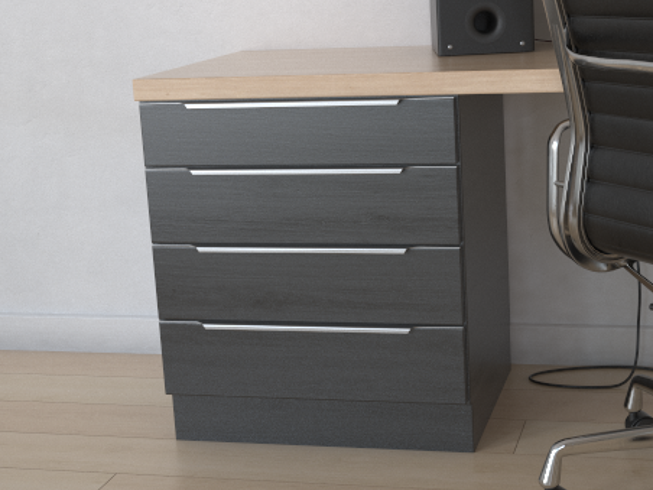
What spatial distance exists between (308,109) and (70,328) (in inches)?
47.5

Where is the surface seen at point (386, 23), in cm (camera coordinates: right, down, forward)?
(14, -50, 291)

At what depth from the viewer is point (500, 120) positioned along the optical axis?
2.78 m

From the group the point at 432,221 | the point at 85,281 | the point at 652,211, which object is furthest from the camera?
the point at 85,281

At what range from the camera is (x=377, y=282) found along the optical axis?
7.96 ft

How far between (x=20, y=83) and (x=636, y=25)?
5.78ft

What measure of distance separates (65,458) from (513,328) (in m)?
1.05

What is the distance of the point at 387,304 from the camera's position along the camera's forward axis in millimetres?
2431

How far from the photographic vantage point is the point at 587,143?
2.16m

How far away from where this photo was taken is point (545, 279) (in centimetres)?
294

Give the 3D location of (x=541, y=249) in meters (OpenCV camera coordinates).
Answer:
(0.49, 0.01, 2.93)

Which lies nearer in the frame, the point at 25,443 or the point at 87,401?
the point at 25,443

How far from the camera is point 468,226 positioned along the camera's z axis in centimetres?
242

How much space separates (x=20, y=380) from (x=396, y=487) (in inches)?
45.3

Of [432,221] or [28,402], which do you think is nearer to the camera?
[432,221]

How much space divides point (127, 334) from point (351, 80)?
119cm

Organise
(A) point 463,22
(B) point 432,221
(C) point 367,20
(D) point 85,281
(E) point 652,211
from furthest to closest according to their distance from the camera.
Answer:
(D) point 85,281, (C) point 367,20, (A) point 463,22, (B) point 432,221, (E) point 652,211

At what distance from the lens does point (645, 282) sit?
2262mm

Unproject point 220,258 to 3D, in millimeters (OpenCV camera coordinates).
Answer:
(-205, 25, 2506)

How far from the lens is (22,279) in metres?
3.33

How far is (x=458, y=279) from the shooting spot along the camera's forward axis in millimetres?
2379

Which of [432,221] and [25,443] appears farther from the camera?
[25,443]

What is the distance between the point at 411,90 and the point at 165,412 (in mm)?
972
